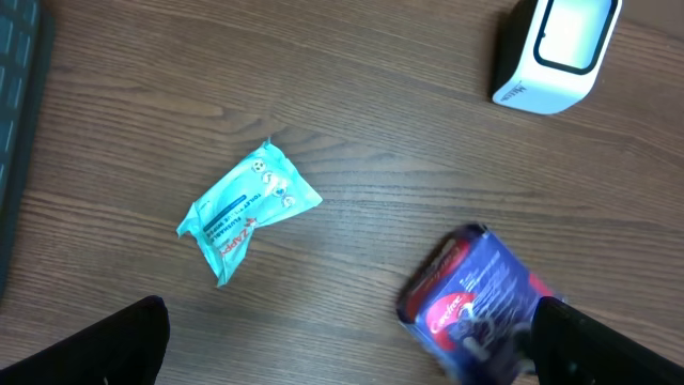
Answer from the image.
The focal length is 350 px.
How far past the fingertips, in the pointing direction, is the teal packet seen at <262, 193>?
224 mm.
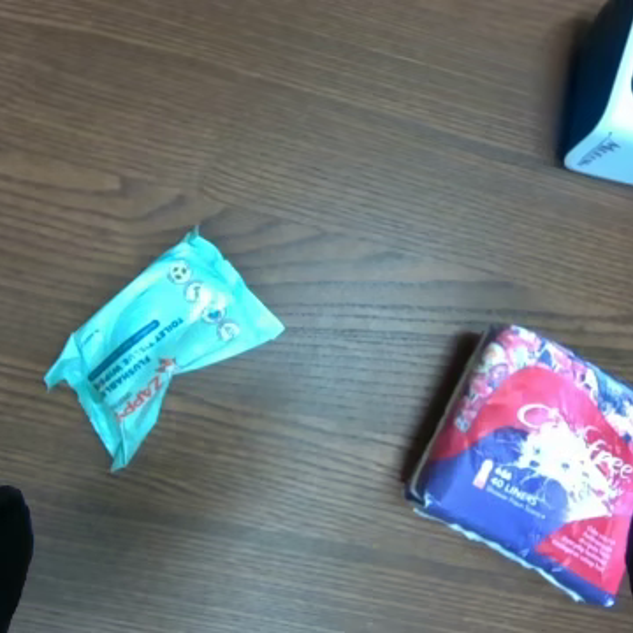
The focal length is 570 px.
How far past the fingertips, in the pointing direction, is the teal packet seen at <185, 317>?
224 mm.
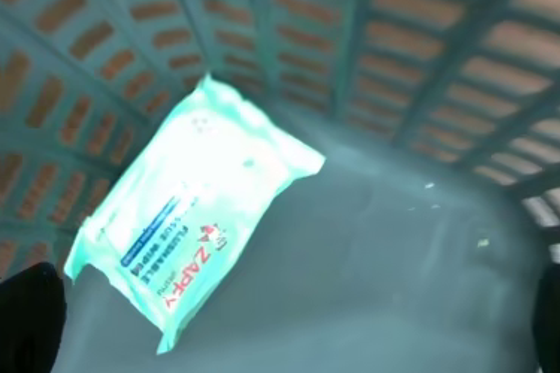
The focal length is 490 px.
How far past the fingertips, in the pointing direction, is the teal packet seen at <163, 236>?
118 mm.
